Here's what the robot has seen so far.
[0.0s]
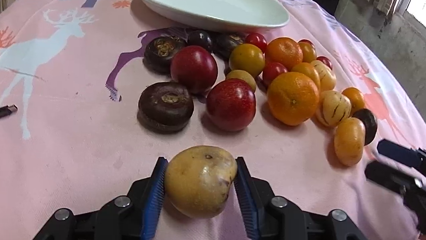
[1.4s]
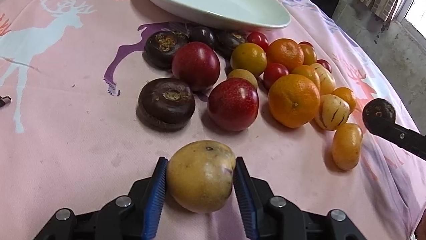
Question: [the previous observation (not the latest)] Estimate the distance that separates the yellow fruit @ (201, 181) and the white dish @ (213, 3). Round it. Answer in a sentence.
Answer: I'd say 13 in.

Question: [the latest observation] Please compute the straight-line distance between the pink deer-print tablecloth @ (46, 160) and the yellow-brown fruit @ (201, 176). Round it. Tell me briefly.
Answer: Somewhere around 4 in.

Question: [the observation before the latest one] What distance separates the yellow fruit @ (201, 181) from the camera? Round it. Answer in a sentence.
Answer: The yellow fruit @ (201, 181) sits about 4 in away.

